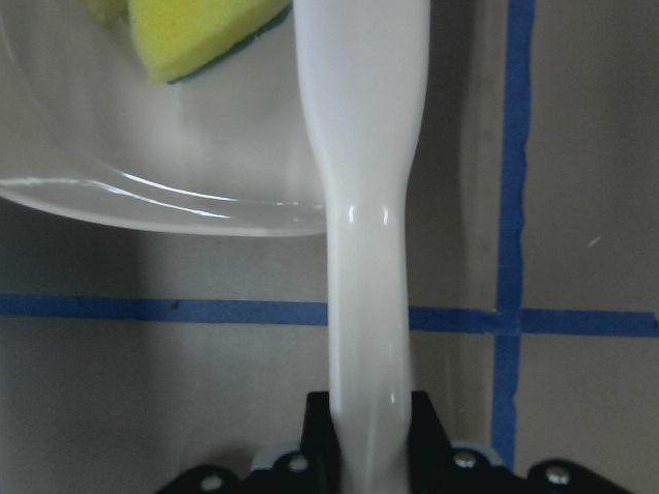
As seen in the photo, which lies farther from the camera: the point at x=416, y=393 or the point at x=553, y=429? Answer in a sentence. The point at x=553, y=429 sits farther back.
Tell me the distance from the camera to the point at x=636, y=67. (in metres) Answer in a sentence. I'd estimate 0.172 m.
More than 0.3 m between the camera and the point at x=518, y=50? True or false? false
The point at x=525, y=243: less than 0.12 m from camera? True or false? false
